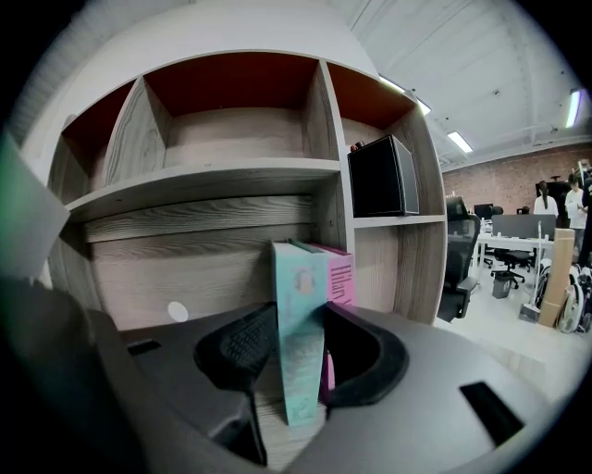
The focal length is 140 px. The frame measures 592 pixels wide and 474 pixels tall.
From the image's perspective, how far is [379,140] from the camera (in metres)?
0.166

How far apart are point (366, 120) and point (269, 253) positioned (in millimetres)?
411

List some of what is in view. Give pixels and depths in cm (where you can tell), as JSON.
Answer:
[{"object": "teal book", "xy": [298, 268], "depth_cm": 9.5}, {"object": "chair", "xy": [456, 259]}, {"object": "black box", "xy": [384, 175], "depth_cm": 17.3}]

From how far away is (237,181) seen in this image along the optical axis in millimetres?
155

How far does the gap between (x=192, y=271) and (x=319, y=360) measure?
25.8cm

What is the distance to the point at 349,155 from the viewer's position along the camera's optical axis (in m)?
0.220

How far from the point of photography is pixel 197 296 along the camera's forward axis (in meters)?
0.229

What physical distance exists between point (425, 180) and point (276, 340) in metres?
0.389

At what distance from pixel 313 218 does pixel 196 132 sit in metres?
0.301

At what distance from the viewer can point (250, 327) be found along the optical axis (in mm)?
68

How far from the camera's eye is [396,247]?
33.8 centimetres

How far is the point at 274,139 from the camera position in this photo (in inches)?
9.93

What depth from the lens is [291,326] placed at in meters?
0.096

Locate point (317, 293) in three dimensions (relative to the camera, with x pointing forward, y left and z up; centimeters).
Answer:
(9.7, -1.3, -4.2)

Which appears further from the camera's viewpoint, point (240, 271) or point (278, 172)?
point (240, 271)

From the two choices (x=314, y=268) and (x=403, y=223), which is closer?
(x=314, y=268)

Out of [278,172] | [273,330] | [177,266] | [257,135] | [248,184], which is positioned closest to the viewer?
[273,330]

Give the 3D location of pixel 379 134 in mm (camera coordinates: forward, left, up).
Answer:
(314, -225, 285)
